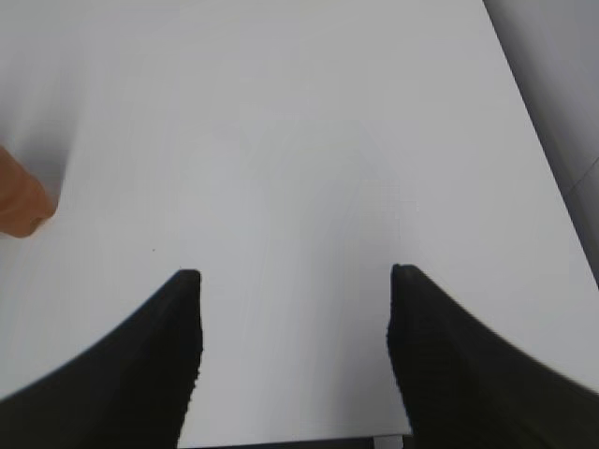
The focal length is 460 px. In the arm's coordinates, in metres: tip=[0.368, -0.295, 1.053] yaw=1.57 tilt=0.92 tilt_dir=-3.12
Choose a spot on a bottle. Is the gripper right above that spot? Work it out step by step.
Bottle: at (25, 205)
Going straight down, the gripper lands at: (302, 405)
Error right in the image ~ -0.249 m
Error up in the image ~ 0.171 m
Image right, in the arm's axes = (cos(yaw), sin(yaw)) = (cos(1.57), sin(1.57)) = (0.001, 1.000)
Image up, in the arm's axes = (-sin(yaw), cos(yaw)) = (-1.000, 0.001)
Move = error right * image right + error up * image up = -0.249 * (0.001, 1.000) + 0.171 * (-1.000, 0.001) = (-0.171, -0.249) m
New position = tip + move = (0.368, -0.295) + (-0.171, -0.249) = (0.197, -0.544) m
Length of the move = sqrt((-0.171)**2 + (-0.249)**2) = 0.302 m
Lined up (within 0.02 m)? 0.302 >= 0.02, so no
